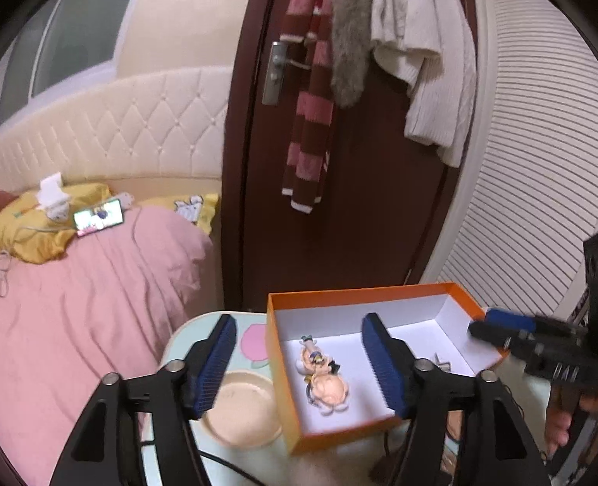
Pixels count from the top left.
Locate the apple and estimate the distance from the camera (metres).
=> No apple visible
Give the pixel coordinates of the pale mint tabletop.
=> (191, 333)
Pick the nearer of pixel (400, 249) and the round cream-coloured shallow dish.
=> The round cream-coloured shallow dish
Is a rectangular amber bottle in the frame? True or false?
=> False
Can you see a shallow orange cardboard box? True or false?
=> True
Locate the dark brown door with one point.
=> (377, 210)
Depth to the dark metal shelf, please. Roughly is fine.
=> Can't see any dark metal shelf
